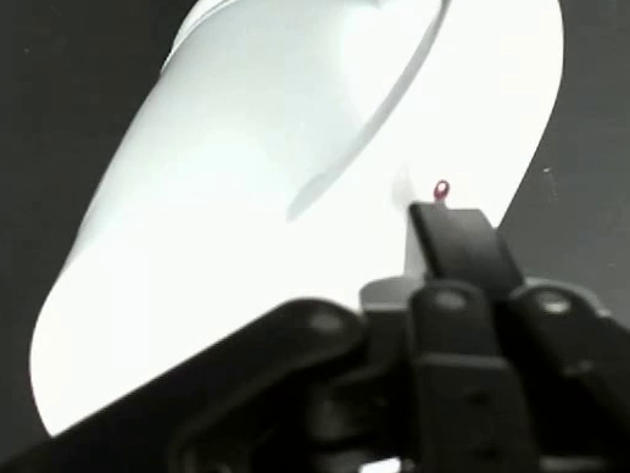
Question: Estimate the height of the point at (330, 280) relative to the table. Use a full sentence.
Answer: Relative to the table, the height of the point at (330, 280) is 7.4 inches.

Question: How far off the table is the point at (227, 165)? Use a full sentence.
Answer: The point at (227, 165) is 6.1 inches above the table.

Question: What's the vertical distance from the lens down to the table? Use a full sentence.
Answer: The camera is 13.2 inches above the table.

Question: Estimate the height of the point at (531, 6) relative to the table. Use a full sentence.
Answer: Relative to the table, the height of the point at (531, 6) is 5.4 inches.

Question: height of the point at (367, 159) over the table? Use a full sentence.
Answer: The point at (367, 159) is 6.8 inches above the table.

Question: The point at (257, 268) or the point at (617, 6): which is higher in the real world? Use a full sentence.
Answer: Of the point at (257, 268) and the point at (617, 6), the point at (257, 268) is higher.

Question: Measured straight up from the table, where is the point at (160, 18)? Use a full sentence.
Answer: Relative to the table, the height of the point at (160, 18) is 0.0 inches.

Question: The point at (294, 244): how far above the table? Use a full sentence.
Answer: The point at (294, 244) is 7.2 inches above the table.

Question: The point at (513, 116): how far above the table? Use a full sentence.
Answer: Relative to the table, the height of the point at (513, 116) is 6.4 inches.

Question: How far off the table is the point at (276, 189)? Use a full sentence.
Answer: Measured up from the table, the point at (276, 189) is at 6.5 inches.

